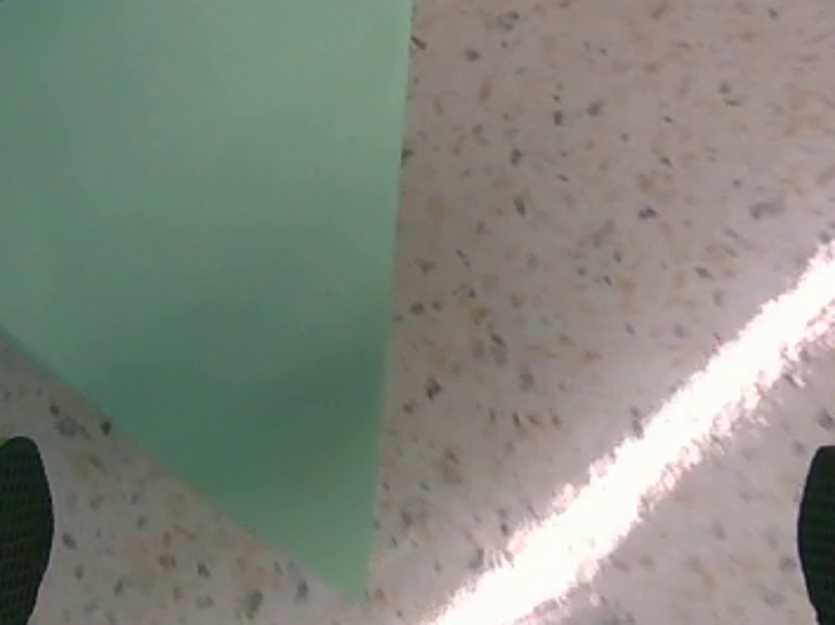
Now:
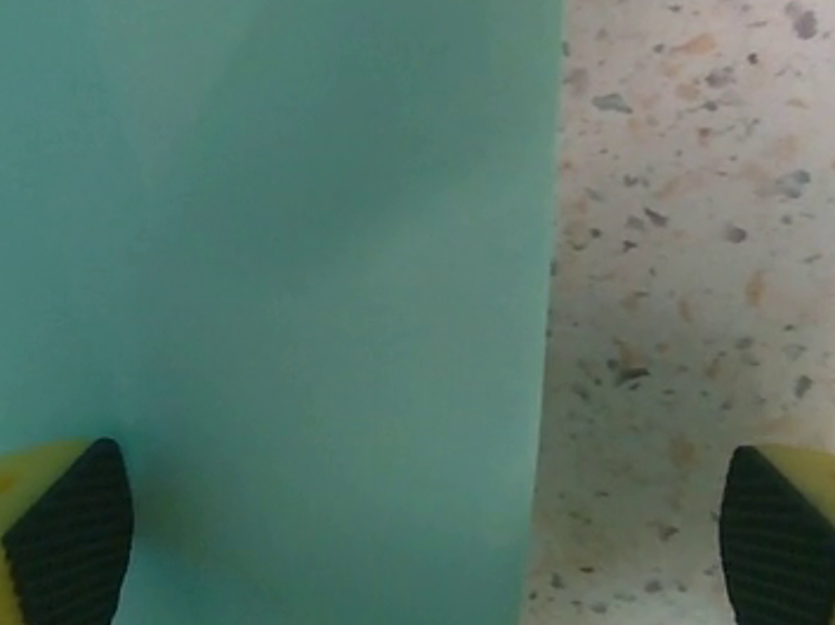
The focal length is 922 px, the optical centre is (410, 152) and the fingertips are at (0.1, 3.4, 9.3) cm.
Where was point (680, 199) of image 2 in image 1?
[435, 29]
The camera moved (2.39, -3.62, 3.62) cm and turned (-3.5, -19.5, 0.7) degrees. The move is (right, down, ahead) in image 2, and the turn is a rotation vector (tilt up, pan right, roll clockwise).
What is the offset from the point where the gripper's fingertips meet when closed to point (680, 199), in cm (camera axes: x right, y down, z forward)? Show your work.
Match in image 1: (435, 29)
Lens distortion: small
Corrected for the turn = (435, 29) rotated by (3.5, 19.5, -0.7) degrees = (765, -43)
Disparity in y = -43 - 199 = -242 px
Pixels from centre = -43 - 152 = -195 px
Depth = (focal length * move down - pixels from centre * move ahead) / disparity = (922 * (-3.62) - (-195) * 3.62) / (-242) = (-3337.64 - (-705.9)) / (-242) = -2631.74 / (-242) = 10.9 cm
Right of the camera = (x - centre x) * depth / focal length = (680 - 410) * 10.9 / 922 = 3.2 cm
Down from the camera = (y - centre y) * depth / focal length = (199 - 152) * 10.9 / 922 = 0.6 cm
From the fingertips = (right, down, depth) - fingertips = (3.2, 0.6, 10.9) - (0.1, 3.4, 9.3) = (3.1, -2.8, 1.6) cm
Between the fingers? no
